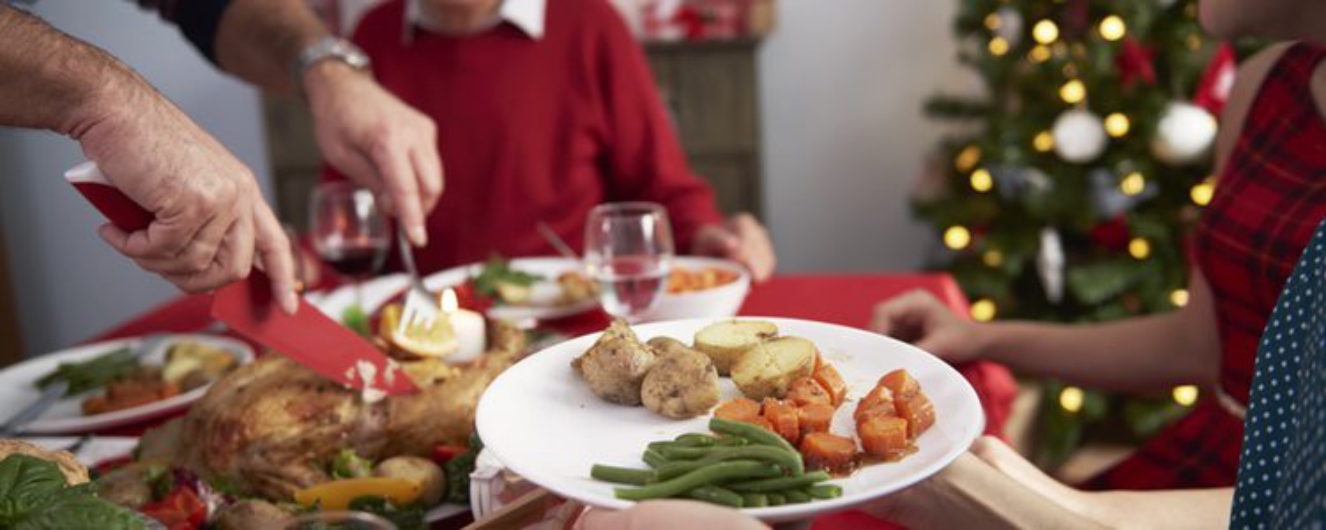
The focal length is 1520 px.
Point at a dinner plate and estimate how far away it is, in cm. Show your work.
Position in the image: (617, 435)
Opposite edges: (476, 421), (978, 407)
Apparent size = √((978 - 476)² + (421 - 407)²) = 502 px
True size ≈ 27.9 cm
Depth = focal length × true size / apparent size = 1520 × 27.9 / 502 = 84.5 cm
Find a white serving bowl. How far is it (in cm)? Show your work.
Position in the image: (706, 297)
Opposite edges: (642, 315), (748, 278)
Apparent size = √((748 - 642)² + (315 - 278)²) = 112 px
True size ≈ 9.5 cm
Depth = focal length × true size / apparent size = 1520 × 9.5 / 112 = 128.9 cm
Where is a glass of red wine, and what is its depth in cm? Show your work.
Position in the image: (349, 232)
Opposite edges: (331, 182), (363, 304)
Apparent size = √((363 - 331)² + (304 - 182)²) = 126 px
True size ≈ 11.2 cm
Depth = focal length × true size / apparent size = 1520 × 11.2 / 126 = 135.1 cm
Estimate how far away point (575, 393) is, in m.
0.881
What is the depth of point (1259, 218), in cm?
124.0
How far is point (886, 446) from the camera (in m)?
0.804
